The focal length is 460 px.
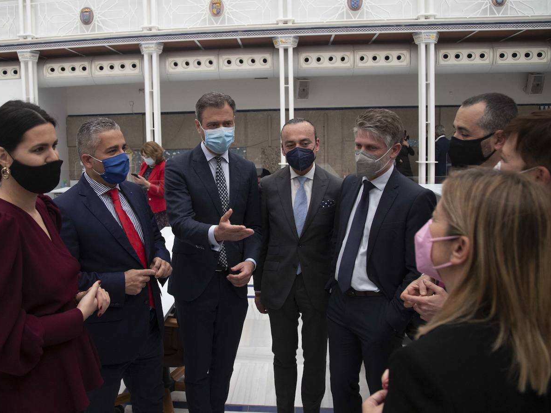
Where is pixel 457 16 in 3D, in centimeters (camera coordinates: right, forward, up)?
(388, 998, 406)

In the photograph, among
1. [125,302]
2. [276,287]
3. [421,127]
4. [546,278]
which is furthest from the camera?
[421,127]

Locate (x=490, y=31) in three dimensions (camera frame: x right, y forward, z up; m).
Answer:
(4.65, 10.11, 3.79)

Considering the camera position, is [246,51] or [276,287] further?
[246,51]

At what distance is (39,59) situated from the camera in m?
11.7

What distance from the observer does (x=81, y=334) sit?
1963mm

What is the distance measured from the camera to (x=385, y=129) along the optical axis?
2668 mm

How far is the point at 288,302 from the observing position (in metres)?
2.97

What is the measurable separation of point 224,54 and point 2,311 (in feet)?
33.5

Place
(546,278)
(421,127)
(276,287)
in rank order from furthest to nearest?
(421,127) → (276,287) → (546,278)

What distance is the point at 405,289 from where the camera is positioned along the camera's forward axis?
2.28m

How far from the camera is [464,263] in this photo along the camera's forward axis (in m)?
1.17

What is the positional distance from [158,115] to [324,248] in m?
8.94

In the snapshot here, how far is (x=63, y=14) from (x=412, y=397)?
40.1 feet

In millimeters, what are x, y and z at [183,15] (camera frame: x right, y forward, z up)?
(-2089, 10477, 4338)

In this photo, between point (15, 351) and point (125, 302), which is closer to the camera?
point (15, 351)

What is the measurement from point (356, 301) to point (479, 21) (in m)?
9.29

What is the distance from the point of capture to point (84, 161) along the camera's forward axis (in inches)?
101

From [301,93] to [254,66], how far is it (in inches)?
83.5

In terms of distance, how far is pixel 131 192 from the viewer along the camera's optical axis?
270 cm

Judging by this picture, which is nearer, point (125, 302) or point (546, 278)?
point (546, 278)

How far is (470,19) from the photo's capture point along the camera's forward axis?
982 centimetres

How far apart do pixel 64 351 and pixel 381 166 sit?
1.85m
